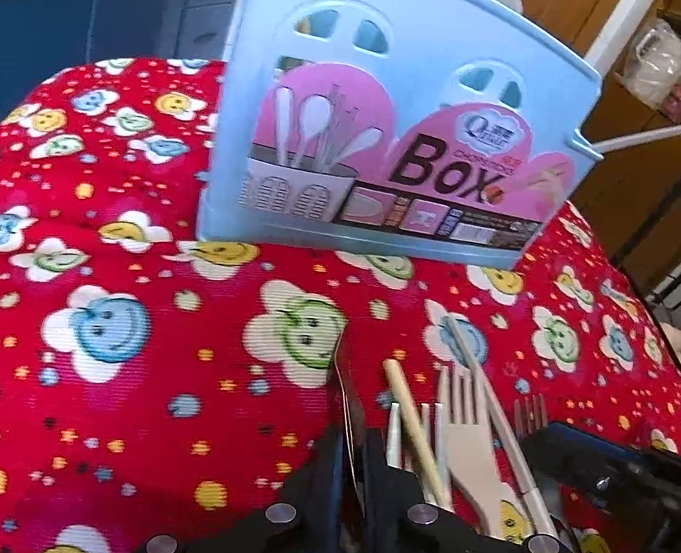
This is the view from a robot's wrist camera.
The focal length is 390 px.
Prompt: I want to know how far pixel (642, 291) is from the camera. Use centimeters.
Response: Pixel (642, 291) sits about 64.6cm away.

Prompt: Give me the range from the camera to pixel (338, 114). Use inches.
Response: It's roughly 5.2in from the lens.

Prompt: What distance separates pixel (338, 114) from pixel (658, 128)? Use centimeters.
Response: Straight line: 103.9cm.

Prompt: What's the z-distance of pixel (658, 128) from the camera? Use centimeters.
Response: Roughly 69.0cm from the viewpoint.

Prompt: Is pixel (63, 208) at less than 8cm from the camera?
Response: No.

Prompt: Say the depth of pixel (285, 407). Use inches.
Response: Roughly 4.8in from the viewpoint.

